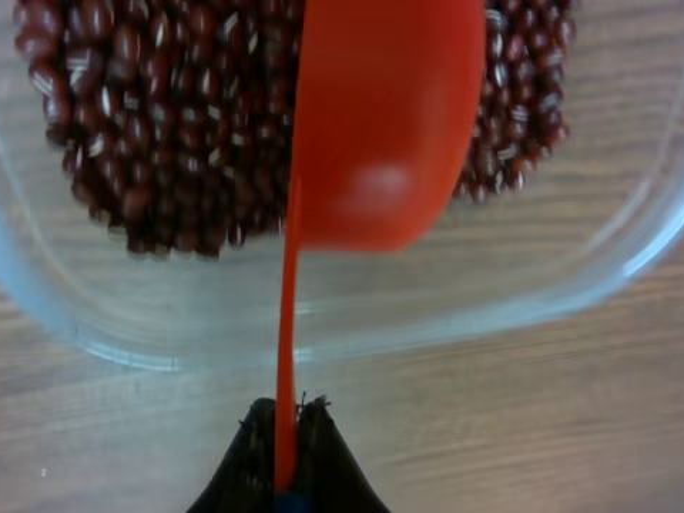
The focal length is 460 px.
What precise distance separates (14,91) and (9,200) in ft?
0.12

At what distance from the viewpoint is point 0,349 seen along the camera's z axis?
0.18 m

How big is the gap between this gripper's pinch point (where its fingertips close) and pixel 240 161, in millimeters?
69

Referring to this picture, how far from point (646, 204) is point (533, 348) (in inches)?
3.23

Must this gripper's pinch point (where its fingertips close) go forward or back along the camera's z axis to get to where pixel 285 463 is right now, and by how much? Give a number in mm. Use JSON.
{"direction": "back", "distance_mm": 27}

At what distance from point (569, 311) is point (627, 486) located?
177 mm

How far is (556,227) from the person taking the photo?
8.03 inches

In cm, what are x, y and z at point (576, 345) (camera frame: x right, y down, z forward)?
(11.8, 4.5, 24.4)

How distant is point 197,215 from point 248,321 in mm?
83

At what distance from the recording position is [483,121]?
13.6 centimetres

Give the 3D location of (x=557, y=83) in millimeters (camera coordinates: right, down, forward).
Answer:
(61, -49, 136)

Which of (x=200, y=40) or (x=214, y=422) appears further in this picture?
(x=214, y=422)

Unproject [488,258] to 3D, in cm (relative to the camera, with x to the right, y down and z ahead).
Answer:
(6.2, 0.1, 20.5)

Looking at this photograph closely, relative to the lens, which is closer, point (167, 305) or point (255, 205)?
point (255, 205)

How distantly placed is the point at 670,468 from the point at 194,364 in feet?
1.04

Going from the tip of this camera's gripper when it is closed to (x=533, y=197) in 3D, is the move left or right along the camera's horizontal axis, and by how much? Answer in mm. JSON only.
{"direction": "right", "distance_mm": 86}

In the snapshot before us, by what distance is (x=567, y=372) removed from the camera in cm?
25.4

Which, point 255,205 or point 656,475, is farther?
point 656,475

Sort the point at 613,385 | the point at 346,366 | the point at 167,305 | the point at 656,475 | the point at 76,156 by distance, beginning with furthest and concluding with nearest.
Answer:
the point at 656,475
the point at 613,385
the point at 346,366
the point at 167,305
the point at 76,156

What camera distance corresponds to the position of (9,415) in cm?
19.5

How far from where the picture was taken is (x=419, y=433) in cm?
25.6

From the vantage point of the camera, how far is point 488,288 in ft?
0.70

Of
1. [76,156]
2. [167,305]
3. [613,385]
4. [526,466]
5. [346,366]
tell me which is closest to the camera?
[76,156]

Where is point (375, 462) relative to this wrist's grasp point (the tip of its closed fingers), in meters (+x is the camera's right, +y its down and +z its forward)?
(0.027, 0.081, 0.167)

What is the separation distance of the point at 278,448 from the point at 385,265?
0.13 meters

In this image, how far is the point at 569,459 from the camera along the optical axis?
0.29 m

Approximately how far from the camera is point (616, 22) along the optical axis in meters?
0.17
